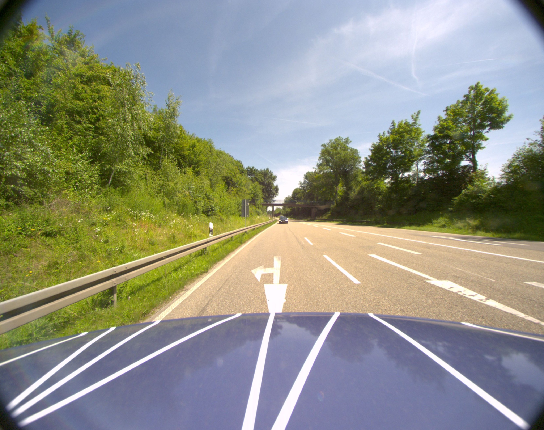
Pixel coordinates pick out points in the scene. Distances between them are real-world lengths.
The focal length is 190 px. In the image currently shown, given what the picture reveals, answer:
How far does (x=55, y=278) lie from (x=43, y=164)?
4.86m

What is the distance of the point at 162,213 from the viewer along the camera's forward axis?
42.8 ft

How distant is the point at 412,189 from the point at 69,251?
3290 cm

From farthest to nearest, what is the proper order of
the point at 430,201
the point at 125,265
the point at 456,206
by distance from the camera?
the point at 430,201
the point at 456,206
the point at 125,265

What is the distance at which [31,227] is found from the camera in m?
5.43

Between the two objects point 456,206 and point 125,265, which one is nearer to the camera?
point 125,265

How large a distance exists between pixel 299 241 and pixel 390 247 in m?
4.87

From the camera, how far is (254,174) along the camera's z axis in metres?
75.9

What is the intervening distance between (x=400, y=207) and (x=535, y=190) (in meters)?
14.1

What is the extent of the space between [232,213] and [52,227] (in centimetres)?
2222

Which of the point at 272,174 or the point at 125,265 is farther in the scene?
the point at 272,174

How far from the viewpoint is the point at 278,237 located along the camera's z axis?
14763mm

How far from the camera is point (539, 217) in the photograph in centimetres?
1303

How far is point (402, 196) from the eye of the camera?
27074 mm

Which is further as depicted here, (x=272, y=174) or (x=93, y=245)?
(x=272, y=174)

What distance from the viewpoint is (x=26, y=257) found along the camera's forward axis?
5.08m

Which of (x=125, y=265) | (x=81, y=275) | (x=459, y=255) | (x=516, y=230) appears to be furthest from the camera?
(x=516, y=230)

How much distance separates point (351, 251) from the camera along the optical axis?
336 inches

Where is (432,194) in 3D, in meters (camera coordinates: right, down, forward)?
(18.60, -2.62, 22.30)

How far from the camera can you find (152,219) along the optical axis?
1040 cm

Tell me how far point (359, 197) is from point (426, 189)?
14197 mm

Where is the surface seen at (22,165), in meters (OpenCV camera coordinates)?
(-9.09, -1.86, 6.93)

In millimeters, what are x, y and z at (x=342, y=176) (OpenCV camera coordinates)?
(16920, -9893, 46809)
